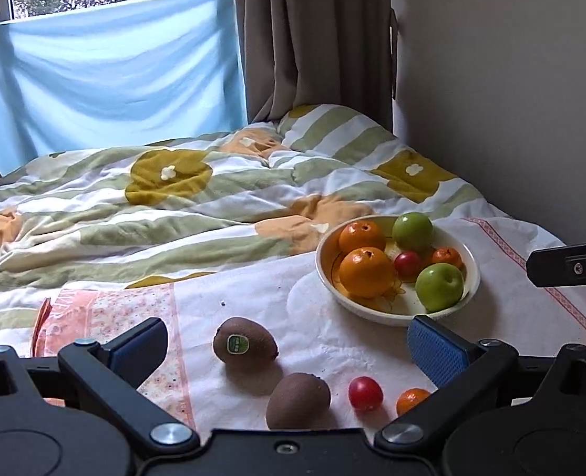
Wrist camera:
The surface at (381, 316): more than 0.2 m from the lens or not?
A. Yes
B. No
A. Yes

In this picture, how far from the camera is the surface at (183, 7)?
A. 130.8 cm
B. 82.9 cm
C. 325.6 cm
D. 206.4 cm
A. 130.8 cm

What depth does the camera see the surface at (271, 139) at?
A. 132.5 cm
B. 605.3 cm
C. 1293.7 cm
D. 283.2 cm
A. 132.5 cm

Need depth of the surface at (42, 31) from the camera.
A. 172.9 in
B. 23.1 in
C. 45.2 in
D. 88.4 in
C. 45.2 in

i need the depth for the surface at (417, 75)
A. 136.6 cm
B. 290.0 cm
A. 136.6 cm

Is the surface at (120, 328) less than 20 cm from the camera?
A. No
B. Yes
A. No

